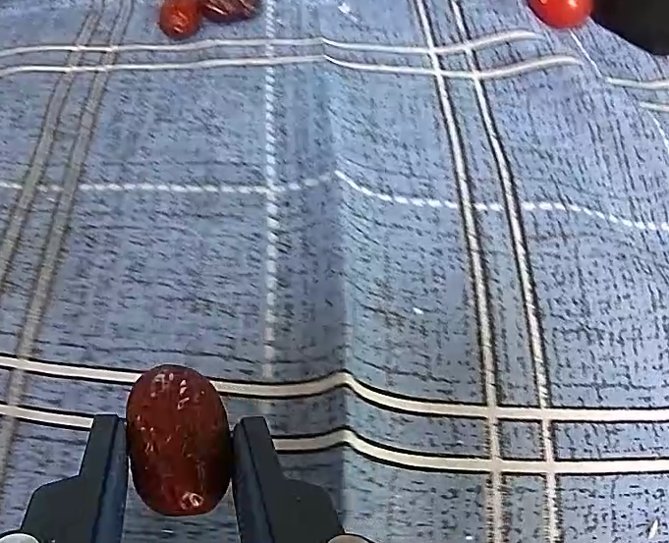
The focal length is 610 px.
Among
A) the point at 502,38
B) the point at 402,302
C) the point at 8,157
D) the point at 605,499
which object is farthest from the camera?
the point at 502,38

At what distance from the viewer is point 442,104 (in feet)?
0.738

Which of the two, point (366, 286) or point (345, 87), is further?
point (345, 87)

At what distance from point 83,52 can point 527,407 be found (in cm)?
22.8

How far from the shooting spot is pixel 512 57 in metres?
0.231

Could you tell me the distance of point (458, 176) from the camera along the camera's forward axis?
0.203 meters

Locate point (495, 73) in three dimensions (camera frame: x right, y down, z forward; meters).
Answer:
(0.070, -0.079, 0.234)

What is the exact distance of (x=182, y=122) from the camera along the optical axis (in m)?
0.216

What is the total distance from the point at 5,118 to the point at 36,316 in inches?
4.09

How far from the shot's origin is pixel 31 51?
0.242 metres

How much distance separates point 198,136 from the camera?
0.693ft

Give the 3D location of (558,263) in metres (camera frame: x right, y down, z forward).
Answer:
(0.072, -0.002, 0.183)

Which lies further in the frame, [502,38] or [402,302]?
[502,38]

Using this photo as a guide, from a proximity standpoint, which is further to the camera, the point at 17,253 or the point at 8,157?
the point at 8,157

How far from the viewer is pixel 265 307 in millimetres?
171

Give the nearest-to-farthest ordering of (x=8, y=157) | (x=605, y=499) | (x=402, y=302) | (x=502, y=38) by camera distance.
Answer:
(x=605, y=499) → (x=402, y=302) → (x=8, y=157) → (x=502, y=38)

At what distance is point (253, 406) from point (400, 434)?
0.039 m

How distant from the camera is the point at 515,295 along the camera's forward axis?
17.7cm

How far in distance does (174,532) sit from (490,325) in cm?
10.3

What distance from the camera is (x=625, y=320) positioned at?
0.171 m

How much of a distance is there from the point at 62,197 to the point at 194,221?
0.050 meters

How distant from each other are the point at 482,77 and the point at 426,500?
0.167 m

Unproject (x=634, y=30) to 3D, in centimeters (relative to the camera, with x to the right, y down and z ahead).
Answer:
(15.2, -11.1, 25.0)
